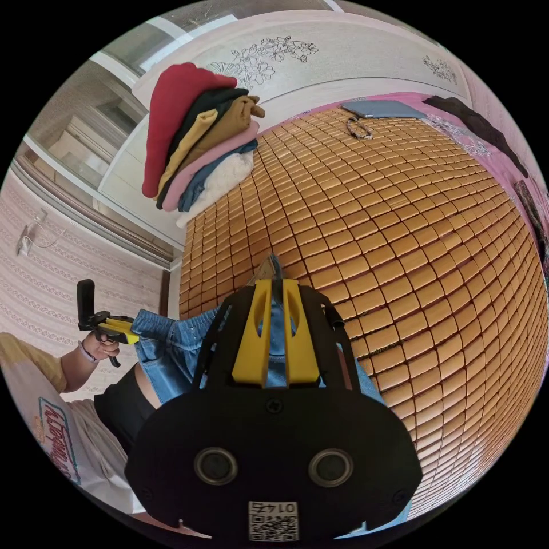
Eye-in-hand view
Q: If I'm looking through this camera, how far away is the point at column 242, row 136? Tell me briefly.
A: The distance between the lens and the point at column 242, row 136 is 27.9 centimeters.
